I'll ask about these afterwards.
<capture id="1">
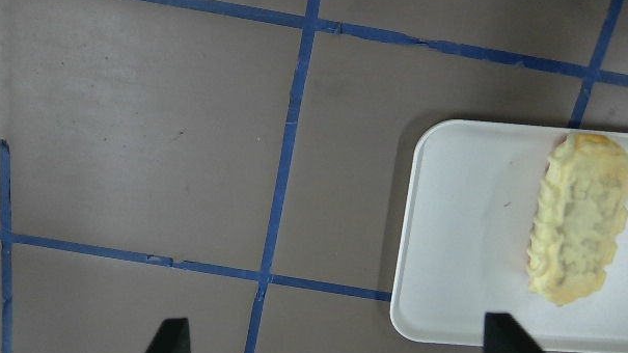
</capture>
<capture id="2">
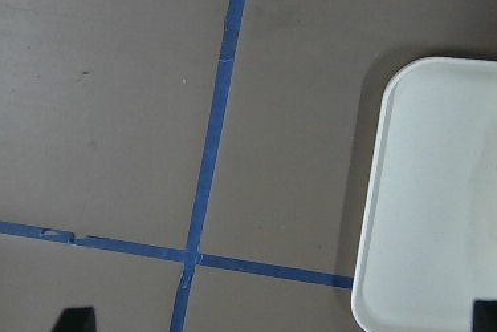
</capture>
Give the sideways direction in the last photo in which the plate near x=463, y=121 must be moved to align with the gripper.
left
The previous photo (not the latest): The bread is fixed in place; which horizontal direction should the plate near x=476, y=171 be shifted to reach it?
right
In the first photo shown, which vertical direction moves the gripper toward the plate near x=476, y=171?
up
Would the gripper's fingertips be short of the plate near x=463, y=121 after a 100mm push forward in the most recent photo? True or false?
true
